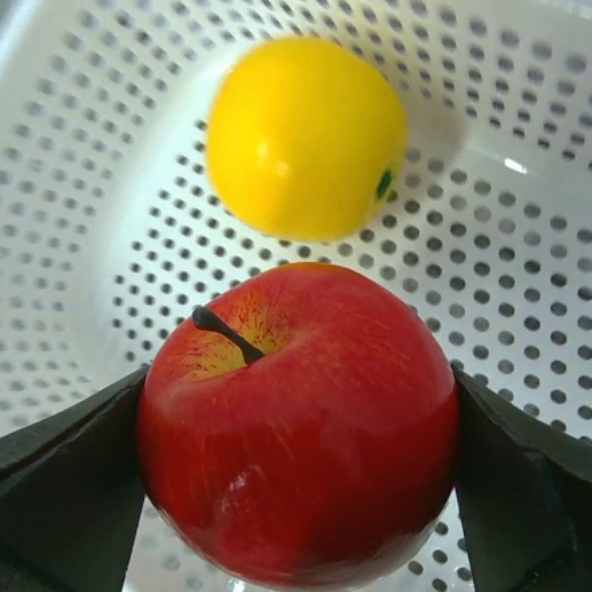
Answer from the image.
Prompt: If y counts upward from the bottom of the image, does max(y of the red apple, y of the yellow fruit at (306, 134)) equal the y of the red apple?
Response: no

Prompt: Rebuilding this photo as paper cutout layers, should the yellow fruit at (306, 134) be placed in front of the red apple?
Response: no

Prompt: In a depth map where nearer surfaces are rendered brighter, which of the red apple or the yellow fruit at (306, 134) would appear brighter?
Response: the red apple

